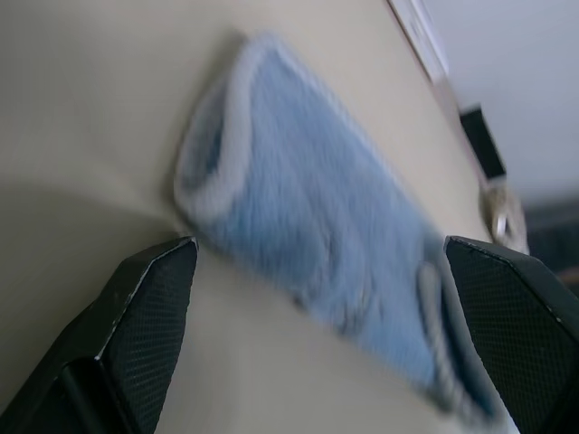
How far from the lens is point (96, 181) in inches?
3.23

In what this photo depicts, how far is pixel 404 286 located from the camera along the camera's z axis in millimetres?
192

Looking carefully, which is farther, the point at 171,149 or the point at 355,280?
the point at 355,280

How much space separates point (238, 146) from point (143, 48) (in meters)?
0.040

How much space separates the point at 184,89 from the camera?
106 millimetres

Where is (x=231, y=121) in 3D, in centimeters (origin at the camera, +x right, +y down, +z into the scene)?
(-1.6, -2.7, 10.0)

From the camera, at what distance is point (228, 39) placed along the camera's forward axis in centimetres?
13.2

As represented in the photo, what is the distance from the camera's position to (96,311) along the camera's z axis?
61 millimetres

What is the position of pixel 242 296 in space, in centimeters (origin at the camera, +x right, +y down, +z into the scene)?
(-1.3, 2.2, 10.4)

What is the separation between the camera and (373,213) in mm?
180

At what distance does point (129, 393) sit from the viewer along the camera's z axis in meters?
0.061

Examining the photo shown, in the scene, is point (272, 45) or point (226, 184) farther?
point (272, 45)

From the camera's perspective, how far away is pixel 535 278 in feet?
0.221

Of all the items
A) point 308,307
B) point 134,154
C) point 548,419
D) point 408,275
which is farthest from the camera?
point 408,275

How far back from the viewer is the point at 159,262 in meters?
0.074

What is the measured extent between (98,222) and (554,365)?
0.306ft

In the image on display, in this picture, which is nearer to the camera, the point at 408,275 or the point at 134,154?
the point at 134,154

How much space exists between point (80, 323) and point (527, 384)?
82 millimetres

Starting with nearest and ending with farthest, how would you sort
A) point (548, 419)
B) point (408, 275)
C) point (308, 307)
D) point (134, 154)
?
point (548, 419)
point (134, 154)
point (308, 307)
point (408, 275)

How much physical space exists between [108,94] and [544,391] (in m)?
0.113

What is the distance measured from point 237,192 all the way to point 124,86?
1.59 inches

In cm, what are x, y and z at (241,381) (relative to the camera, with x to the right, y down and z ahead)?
(-1.3, 4.5, 9.9)

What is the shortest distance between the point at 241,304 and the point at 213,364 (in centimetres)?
1.8
